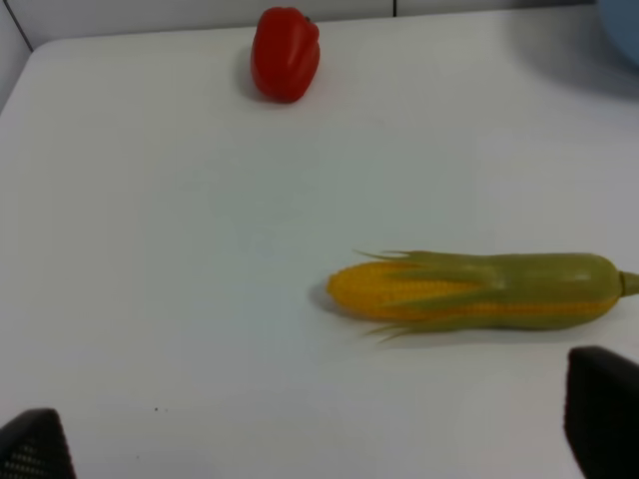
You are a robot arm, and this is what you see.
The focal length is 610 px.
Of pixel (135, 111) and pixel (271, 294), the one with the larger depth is pixel (135, 111).
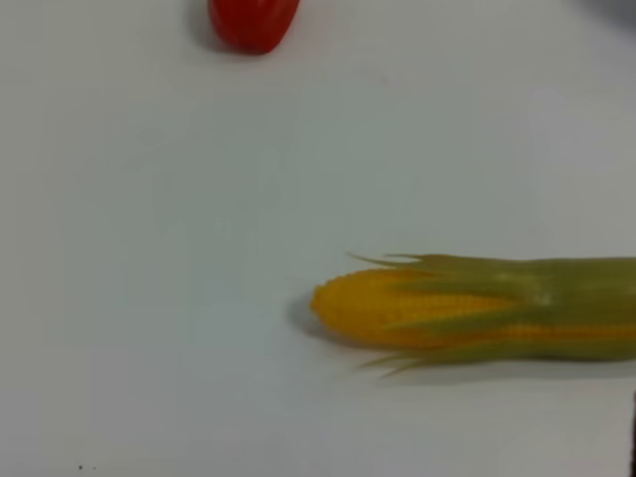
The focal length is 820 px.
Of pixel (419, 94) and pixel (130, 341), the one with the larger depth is pixel (419, 94).
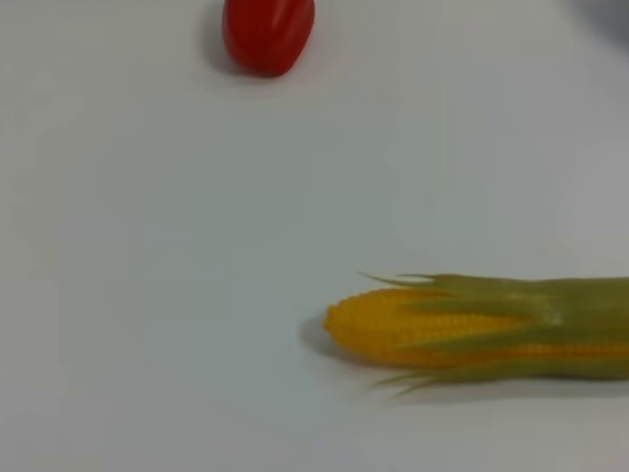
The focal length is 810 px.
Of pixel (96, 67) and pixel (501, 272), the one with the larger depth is pixel (96, 67).
